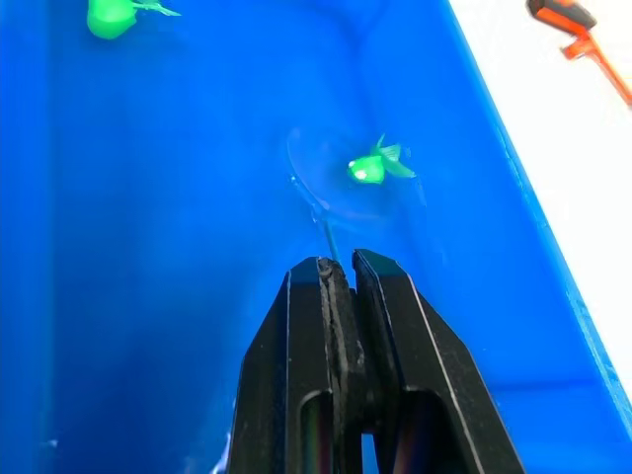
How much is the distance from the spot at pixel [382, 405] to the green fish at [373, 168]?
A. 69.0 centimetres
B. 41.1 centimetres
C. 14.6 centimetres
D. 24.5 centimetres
C

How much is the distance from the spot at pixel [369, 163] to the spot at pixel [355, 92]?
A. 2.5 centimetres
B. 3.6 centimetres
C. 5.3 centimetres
C

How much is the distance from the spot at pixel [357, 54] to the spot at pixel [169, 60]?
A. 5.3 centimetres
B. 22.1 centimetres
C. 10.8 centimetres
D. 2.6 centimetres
C

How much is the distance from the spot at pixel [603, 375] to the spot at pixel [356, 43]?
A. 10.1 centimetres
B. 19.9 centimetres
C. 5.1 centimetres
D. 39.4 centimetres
B

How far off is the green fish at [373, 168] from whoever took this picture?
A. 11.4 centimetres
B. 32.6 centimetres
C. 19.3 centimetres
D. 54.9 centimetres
C

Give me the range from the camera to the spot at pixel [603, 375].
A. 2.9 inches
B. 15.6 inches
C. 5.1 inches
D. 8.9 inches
C

